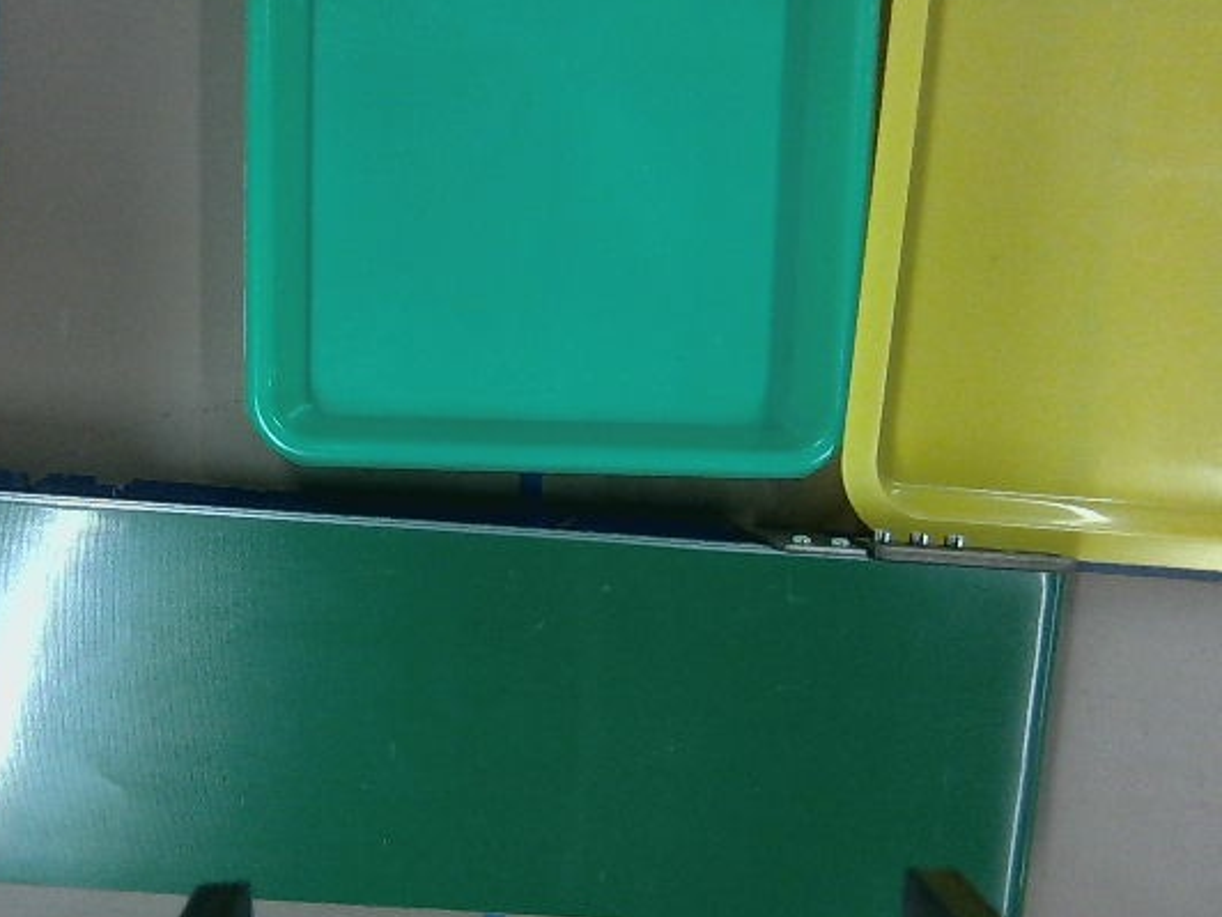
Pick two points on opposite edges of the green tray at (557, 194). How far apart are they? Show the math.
Real span ≈ 24.9 cm
Edges: (249, 215), (862, 221)
Span in pixels = √((862 - 249)² + (221 - 215)²) = 613 px
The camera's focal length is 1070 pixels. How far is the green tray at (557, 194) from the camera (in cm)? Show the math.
Distance = focal length × real span / span in pixels = 1070 × 24.9 / 613 = 43.5 cm
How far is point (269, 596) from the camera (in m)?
0.406
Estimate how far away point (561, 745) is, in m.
0.414
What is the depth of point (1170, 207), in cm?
45.8
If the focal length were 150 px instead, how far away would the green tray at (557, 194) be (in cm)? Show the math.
Distance = focal length × real span / span in pixels = 150 × 24.9 / 613 = 6.1 cm
